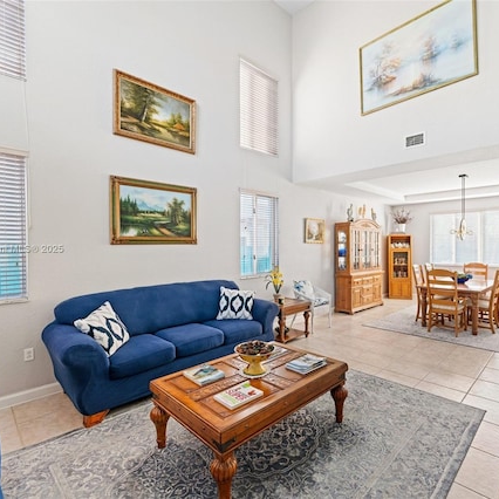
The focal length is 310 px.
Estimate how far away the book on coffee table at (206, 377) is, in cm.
217.4
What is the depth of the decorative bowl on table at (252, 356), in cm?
214.3
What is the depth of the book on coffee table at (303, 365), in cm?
232.8
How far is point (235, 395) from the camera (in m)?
1.89
